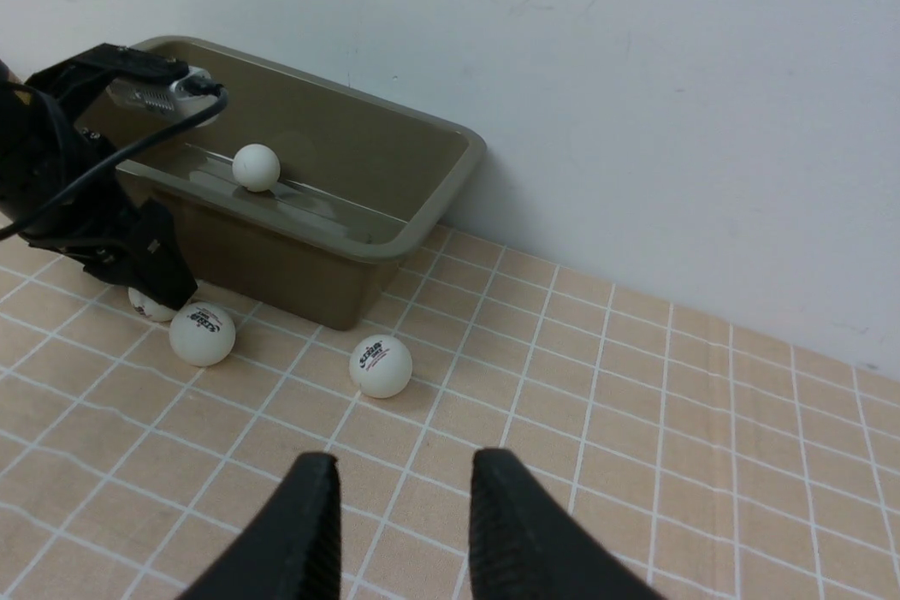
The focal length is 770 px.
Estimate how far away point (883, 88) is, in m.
0.52
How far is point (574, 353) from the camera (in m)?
0.57
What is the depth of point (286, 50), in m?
0.67
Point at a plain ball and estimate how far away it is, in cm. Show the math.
Pixel: (257, 169)
Edges: (236, 154), (276, 181)
Apparent span = √((276 − 236)² + (181 − 154)²) = 48 px
Real span ≈ 4.0 cm
Distance = focal length × real span / apparent span = 770 × 4.0 / 48 = 64.2 cm
